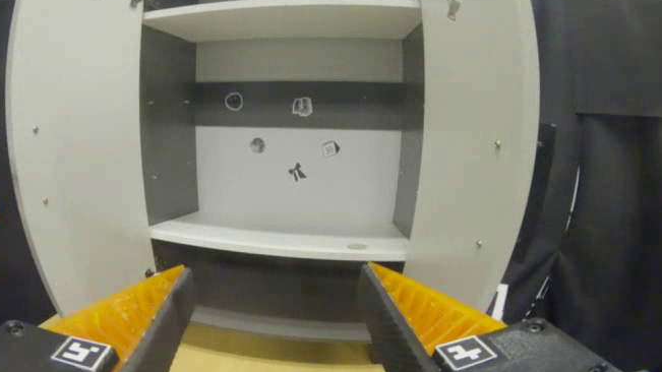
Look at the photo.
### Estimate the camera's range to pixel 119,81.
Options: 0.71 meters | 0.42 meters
0.42 meters

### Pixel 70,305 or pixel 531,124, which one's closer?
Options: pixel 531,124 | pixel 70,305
pixel 531,124

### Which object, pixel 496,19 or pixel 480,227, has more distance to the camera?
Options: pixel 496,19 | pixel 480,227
pixel 480,227

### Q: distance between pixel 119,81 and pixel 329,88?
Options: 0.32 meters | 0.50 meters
0.50 meters

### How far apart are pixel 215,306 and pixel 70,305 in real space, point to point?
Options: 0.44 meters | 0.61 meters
0.44 meters

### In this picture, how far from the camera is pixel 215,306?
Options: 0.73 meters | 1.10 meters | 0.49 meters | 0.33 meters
0.73 meters

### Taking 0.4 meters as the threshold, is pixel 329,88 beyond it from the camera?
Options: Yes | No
Yes

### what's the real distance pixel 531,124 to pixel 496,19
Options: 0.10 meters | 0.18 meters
0.10 meters

